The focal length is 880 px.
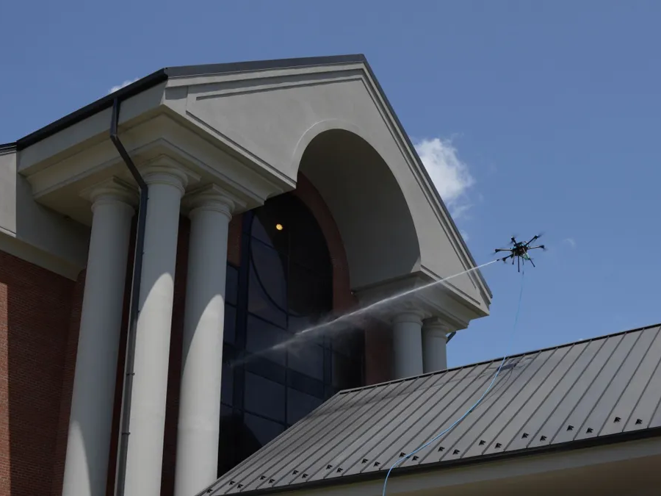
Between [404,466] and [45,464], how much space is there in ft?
27.8

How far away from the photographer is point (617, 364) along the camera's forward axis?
10.9 meters

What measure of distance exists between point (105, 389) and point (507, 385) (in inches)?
267

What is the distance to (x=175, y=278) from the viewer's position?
17269 mm

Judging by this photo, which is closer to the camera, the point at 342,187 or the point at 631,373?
the point at 631,373

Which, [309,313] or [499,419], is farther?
[309,313]

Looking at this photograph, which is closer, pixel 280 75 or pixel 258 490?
pixel 258 490

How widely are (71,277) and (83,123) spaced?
319cm

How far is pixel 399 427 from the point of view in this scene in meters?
11.7

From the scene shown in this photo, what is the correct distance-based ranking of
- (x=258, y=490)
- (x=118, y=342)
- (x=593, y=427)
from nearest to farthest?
(x=593, y=427)
(x=258, y=490)
(x=118, y=342)

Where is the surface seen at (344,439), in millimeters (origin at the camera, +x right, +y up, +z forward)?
(196, -2613, 12055)

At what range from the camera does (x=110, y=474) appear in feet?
49.9

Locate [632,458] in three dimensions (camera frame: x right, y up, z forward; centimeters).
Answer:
(294, -205, 851)

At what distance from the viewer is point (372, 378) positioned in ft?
71.2

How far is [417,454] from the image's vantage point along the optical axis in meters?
10.3

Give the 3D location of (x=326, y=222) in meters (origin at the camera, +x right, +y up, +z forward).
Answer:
(-0.10, 0.64, 22.16)

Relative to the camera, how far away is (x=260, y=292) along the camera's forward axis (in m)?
18.8

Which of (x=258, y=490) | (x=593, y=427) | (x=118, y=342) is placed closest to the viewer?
(x=593, y=427)

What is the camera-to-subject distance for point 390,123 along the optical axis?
72.4ft

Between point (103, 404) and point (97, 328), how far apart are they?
1.32 m

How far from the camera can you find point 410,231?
71.6ft

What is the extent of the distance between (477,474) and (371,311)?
42.0 ft

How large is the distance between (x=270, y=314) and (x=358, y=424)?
6.52 meters
